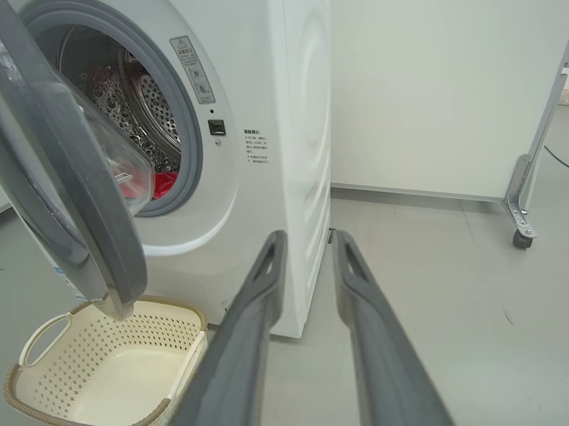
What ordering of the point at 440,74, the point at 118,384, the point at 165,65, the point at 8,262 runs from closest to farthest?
the point at 165,65 < the point at 118,384 < the point at 440,74 < the point at 8,262

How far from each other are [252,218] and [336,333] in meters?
0.340

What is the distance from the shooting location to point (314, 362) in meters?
0.562

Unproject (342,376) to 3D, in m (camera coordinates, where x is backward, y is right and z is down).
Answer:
(-0.534, 0.107, 0.299)

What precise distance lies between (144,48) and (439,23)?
68.0 cm

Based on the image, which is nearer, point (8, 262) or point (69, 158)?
point (69, 158)

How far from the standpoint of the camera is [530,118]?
2.373ft

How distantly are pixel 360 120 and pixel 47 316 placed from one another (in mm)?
971

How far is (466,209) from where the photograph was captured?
951 mm

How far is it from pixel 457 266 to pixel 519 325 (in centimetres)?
19.0

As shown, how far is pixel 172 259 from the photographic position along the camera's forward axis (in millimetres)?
531

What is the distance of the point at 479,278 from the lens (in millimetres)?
699

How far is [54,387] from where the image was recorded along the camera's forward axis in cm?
49.0

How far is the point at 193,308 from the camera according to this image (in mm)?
515

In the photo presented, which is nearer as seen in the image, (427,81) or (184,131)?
(184,131)

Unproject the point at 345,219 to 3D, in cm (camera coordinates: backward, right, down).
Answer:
(-95.3, 19.7, 2.0)

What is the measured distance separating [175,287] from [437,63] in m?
0.807

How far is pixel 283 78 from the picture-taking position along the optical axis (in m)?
0.329

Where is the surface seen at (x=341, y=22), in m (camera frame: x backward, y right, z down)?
(-0.731, 0.143, -0.487)

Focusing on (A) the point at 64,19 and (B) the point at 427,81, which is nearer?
(A) the point at 64,19

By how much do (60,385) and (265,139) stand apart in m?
0.550

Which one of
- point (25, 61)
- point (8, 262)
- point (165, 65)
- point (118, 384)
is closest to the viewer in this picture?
point (25, 61)

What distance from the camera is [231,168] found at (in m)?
0.407
